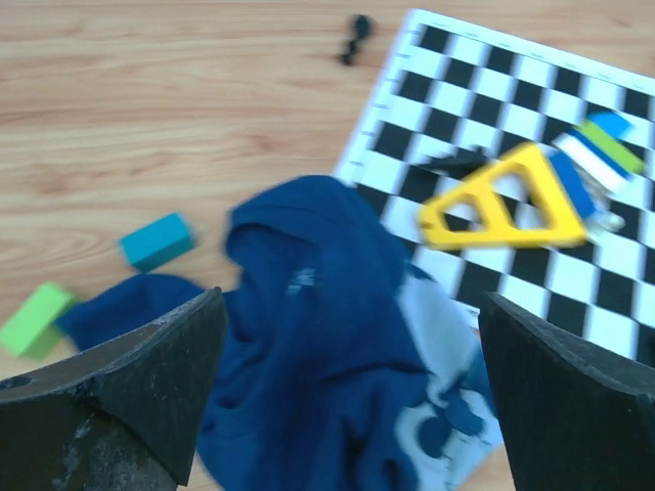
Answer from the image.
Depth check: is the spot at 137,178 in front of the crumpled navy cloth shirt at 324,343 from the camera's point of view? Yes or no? no
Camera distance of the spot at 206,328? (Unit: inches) approximately 5.2 in
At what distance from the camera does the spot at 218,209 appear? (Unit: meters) approximately 0.389 m
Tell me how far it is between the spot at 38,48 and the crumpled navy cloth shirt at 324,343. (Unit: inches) approximately 17.4 in
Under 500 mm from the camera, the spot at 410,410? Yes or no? yes
